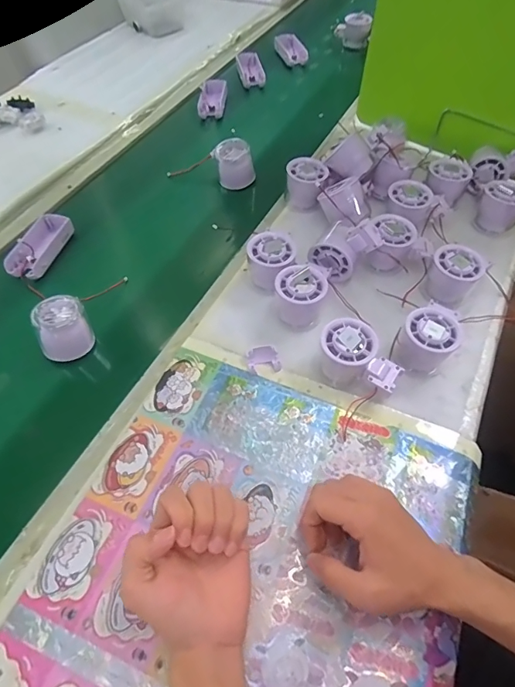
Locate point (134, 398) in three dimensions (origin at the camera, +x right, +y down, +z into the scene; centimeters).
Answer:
(-13.3, 5.9, 47.5)

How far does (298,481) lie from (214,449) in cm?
8.8

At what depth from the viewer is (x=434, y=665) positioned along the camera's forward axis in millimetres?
345

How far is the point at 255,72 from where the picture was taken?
2.942 feet

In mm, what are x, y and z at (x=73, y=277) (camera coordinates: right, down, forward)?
(-256, -92, 614)

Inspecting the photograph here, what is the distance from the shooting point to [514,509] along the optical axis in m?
0.622

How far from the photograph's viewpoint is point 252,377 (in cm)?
48.1

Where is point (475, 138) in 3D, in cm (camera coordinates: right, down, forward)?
(32.8, -31.0, 66.6)

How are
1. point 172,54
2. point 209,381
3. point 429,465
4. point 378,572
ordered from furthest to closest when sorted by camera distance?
point 172,54
point 209,381
point 429,465
point 378,572

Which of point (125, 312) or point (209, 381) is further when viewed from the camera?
point (125, 312)

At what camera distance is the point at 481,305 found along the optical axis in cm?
54.5

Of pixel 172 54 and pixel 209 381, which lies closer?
pixel 209 381

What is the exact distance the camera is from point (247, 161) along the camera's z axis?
0.689 meters

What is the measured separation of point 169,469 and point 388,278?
0.359 meters

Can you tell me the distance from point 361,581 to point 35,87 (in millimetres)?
1018

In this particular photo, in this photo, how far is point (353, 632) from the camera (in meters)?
0.351

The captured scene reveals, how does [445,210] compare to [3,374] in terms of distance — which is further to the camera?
[445,210]

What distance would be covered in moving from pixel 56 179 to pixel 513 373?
2.972ft

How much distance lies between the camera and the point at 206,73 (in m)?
0.919

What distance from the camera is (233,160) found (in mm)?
682

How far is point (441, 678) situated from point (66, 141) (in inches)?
34.82

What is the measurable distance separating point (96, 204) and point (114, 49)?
0.522m

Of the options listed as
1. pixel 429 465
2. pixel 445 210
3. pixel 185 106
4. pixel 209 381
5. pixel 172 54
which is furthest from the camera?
pixel 172 54
